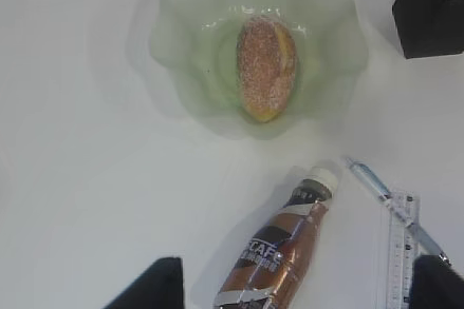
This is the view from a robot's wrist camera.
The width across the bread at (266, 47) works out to six centimetres.
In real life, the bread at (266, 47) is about eleven centimetres long.
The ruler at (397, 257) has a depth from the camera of fifty-one centimetres.
